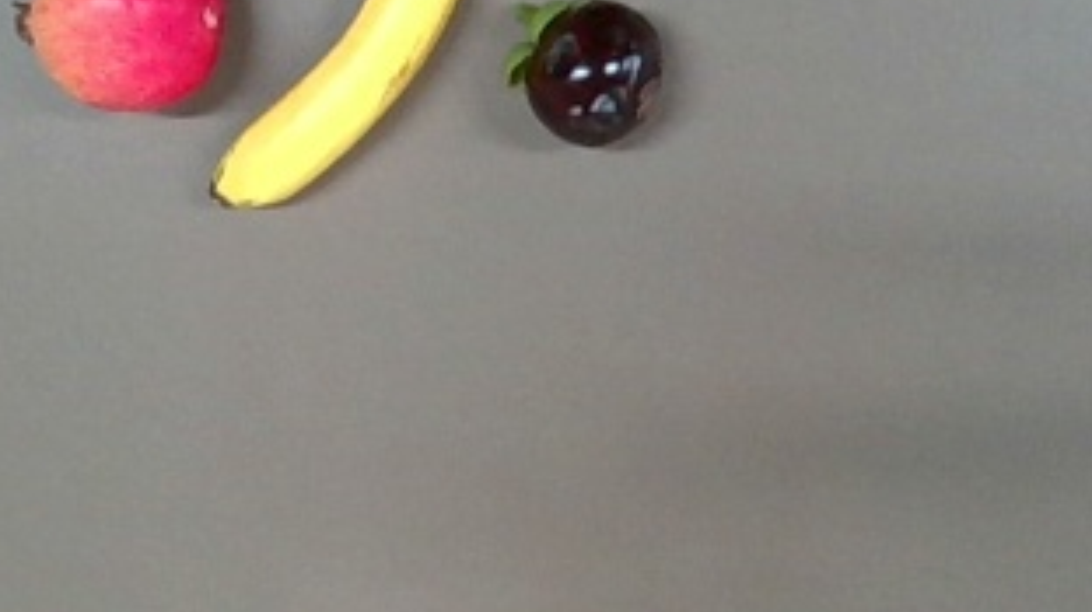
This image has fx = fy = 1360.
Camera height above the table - 614 millimeters
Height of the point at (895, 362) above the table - 0 millimeters
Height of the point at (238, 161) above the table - 30 millimeters
